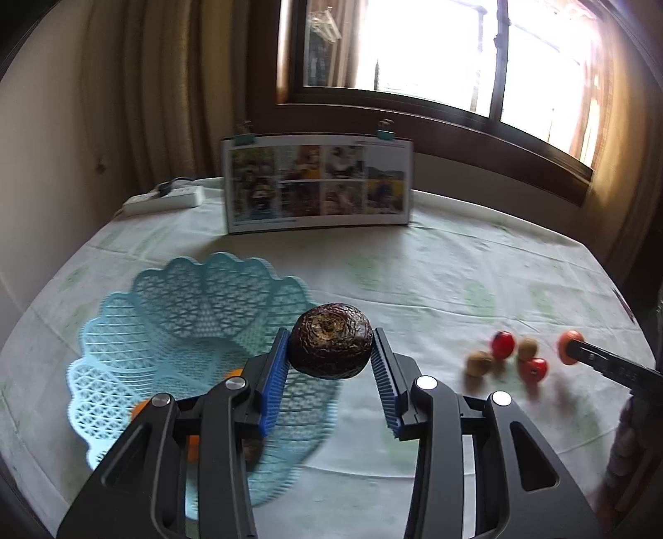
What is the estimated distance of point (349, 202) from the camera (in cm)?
37.3

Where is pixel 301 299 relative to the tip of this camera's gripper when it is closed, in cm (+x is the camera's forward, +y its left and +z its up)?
(6.6, 2.2, 1.3)

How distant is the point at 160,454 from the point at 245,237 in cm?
33.5

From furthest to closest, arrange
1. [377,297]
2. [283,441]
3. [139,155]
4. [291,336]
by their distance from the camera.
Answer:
[139,155]
[377,297]
[283,441]
[291,336]

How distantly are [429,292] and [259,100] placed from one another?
2.448 feet

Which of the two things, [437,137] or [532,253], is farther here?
[437,137]

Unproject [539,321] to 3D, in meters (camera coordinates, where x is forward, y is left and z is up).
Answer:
(0.246, -0.276, -0.064)

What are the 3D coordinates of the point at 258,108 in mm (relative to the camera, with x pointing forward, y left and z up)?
(663, 222, 514)

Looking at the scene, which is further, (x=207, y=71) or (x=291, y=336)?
(x=207, y=71)

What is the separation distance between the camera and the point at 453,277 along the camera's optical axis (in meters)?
0.306

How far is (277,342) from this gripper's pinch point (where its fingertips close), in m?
0.035

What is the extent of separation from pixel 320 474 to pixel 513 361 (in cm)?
21.7

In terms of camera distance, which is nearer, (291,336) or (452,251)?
(291,336)

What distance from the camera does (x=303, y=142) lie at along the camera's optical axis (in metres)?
0.328

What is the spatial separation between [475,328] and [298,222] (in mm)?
276

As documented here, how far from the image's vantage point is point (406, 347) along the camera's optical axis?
0.222m

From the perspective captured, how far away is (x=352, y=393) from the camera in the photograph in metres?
0.186

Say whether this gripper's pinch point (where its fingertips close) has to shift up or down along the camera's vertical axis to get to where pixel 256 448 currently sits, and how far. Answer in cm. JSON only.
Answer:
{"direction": "down", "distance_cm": 6.8}

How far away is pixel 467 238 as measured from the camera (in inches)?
15.15

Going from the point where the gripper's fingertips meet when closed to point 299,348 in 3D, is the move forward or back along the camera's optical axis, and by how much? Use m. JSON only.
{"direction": "back", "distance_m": 0.026}

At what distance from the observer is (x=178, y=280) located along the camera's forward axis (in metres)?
0.214

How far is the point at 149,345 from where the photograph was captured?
186mm

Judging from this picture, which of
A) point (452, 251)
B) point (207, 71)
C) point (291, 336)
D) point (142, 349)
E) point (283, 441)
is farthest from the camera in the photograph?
point (207, 71)

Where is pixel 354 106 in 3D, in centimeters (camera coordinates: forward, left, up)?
(63.4, -7.6, 48.6)

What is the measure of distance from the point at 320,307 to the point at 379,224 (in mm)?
304

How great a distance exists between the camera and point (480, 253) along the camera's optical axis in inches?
14.02

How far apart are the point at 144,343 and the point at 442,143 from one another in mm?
816
